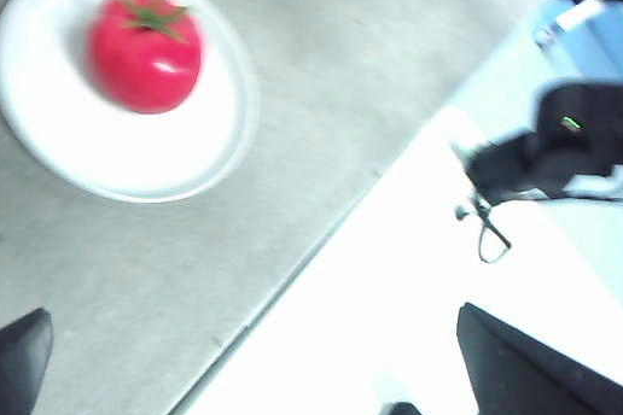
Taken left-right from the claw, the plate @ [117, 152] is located 100 mm to the left.
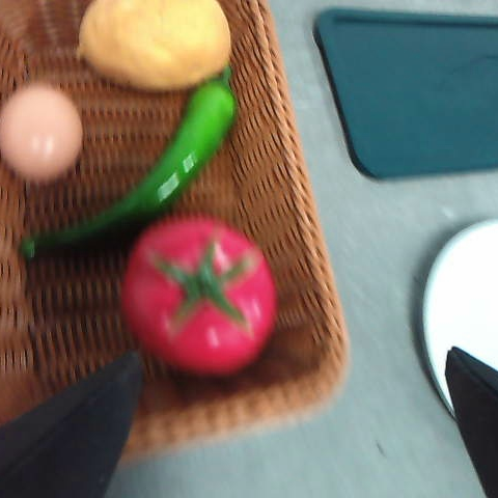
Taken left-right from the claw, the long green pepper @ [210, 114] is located 56 mm to the left.
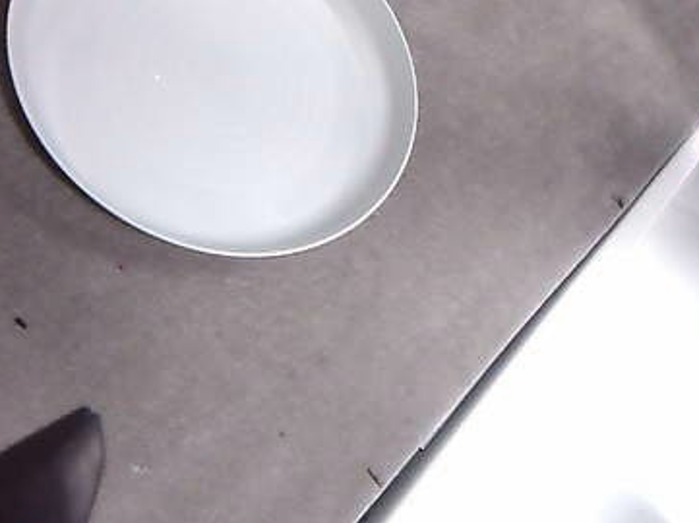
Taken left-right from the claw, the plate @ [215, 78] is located 102 mm to the left.
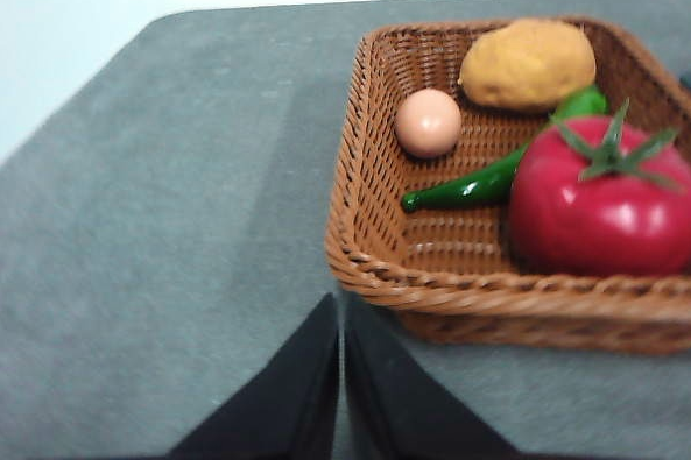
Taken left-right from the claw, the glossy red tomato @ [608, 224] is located 104 mm to the right.
